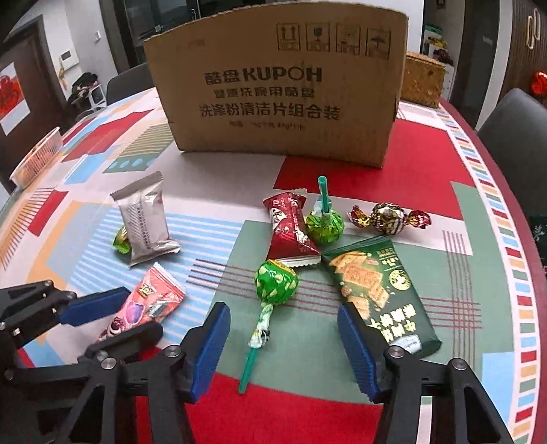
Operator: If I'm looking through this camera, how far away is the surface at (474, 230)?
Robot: 5.8 in
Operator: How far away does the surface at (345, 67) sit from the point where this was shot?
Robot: 5.5 in
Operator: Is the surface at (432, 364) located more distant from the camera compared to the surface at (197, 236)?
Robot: No
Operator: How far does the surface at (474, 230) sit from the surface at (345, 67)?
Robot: 6.8 in
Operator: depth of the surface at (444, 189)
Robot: 7.2 in
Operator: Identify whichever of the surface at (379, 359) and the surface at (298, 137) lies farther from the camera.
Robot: The surface at (298, 137)
